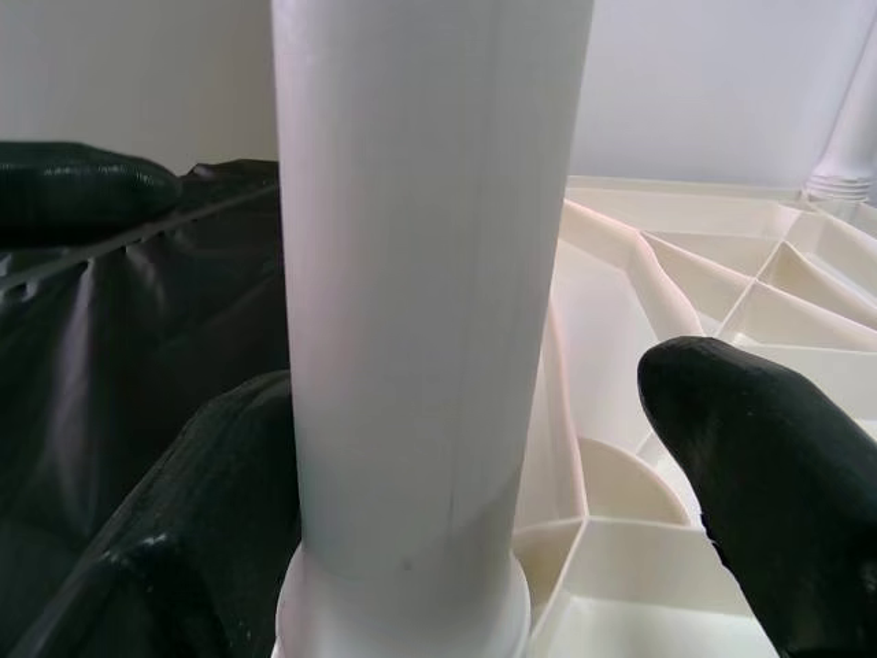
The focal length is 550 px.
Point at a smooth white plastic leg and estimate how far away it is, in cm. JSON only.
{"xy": [428, 110], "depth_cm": 5.6}
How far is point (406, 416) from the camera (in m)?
0.069
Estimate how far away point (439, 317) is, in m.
0.064
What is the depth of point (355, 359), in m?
0.066
